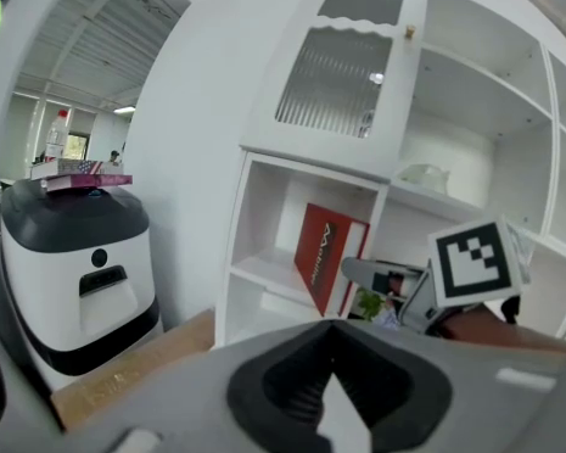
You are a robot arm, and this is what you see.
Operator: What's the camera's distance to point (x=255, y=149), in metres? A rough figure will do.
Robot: approximately 0.35 m
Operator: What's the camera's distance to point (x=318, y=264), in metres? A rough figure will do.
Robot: approximately 0.34 m
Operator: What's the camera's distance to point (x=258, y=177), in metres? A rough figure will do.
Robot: approximately 0.41 m
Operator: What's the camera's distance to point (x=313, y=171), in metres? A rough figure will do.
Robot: approximately 0.33 m
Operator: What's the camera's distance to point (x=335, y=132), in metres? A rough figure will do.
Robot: approximately 0.29 m
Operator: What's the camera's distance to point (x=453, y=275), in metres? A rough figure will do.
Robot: approximately 0.10 m
